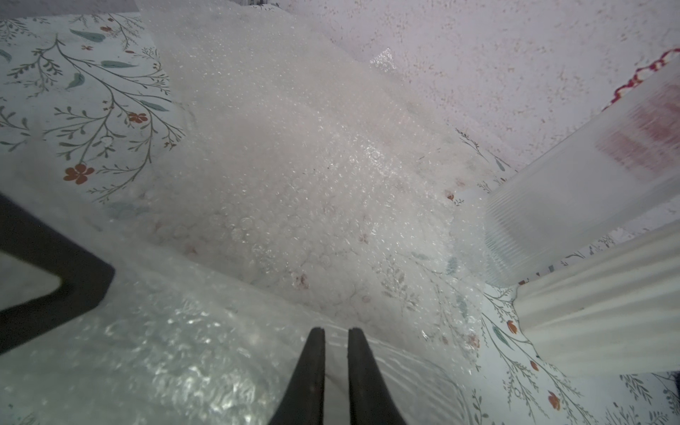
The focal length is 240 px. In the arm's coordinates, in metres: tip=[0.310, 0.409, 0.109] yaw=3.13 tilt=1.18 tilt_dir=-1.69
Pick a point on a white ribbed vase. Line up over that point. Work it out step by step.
White ribbed vase: pixel (598, 313)
Going straight down, the gripper lands at: (304, 377)
Offset right in the image ≈ 0.222 m
Offset up in the image ≈ 0.041 m
Image right, in the arm's axes = (cos(yaw), sin(yaw)) = (cos(3.13), sin(3.13)) = (-1.000, 0.012)
Image up, in the arm's axes = (-sin(yaw), cos(yaw)) = (-0.012, -1.000)
Move = offset right × image right + offset up × image up = 0.222 × (-1.000, 0.012) + 0.041 × (-0.012, -1.000) = (-0.222, -0.038) m
New position = tip + move = (0.310, 0.409) + (-0.222, -0.038) = (0.088, 0.371) m
Distance to move = √((-0.222)² + (-0.038)²) = 0.225 m
Lined up already (within 0.02 m)? 0.225 ≥ 0.02, so no
